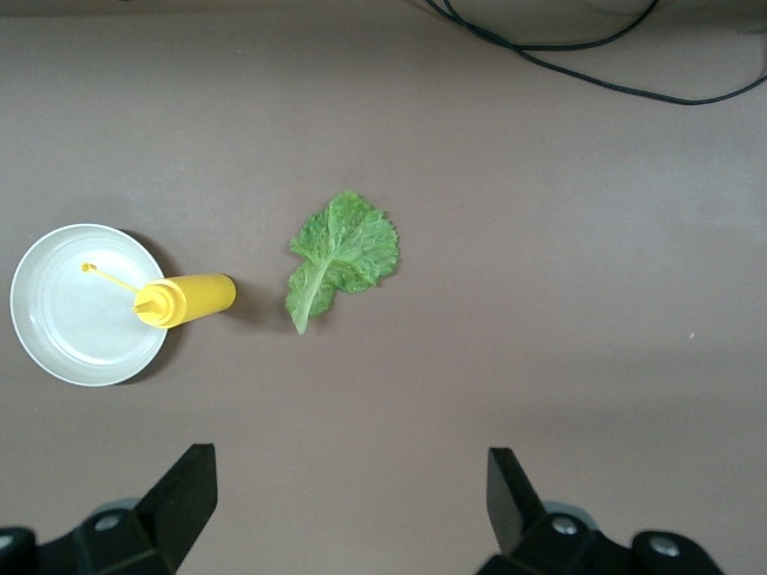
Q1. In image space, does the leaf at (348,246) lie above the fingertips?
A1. Yes.

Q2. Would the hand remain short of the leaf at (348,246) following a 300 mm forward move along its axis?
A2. yes

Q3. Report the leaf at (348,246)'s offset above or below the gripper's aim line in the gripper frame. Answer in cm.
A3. Move 6.6 cm up.

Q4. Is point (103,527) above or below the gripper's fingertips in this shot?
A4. Point (103,527) appears below the gripper's fingertips in the shot.

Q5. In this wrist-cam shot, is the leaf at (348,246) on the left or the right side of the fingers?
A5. Left, I think.

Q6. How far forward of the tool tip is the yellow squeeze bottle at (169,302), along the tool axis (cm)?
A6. Roughly 26.8 cm ahead of the tips.

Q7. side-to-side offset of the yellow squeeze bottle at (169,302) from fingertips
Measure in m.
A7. About 0.187 m to the left.

